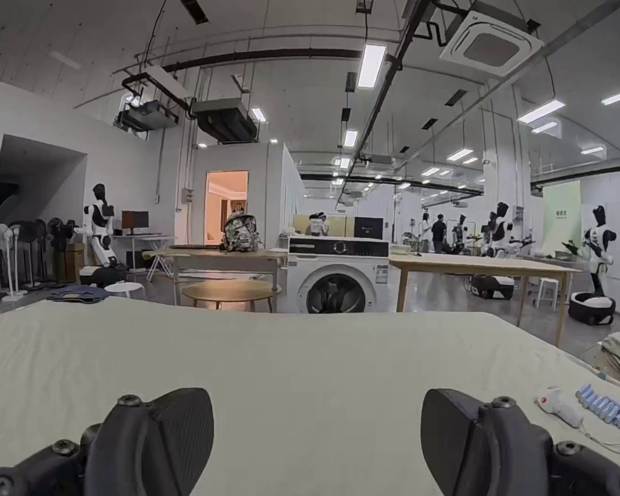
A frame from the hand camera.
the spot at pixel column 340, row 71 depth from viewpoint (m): 6.21
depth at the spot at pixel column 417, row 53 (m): 4.80
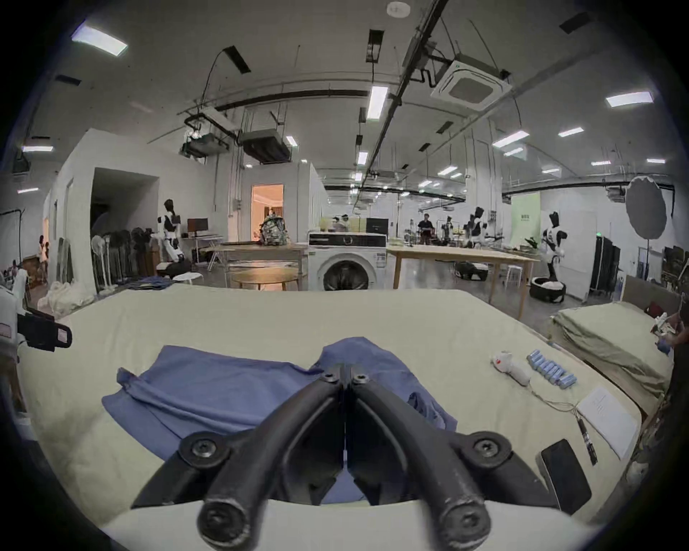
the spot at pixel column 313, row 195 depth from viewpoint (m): 6.70
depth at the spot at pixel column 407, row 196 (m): 7.95
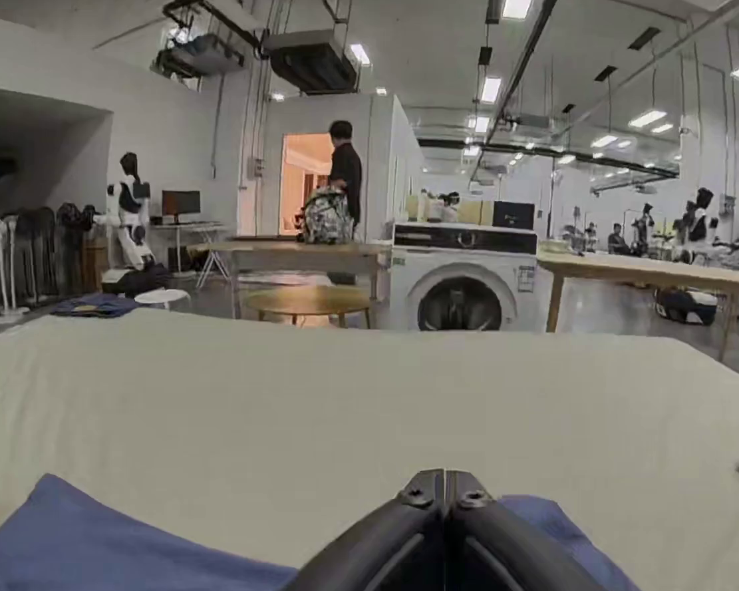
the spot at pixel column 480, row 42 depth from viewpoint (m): 7.14
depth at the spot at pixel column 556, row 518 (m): 0.29
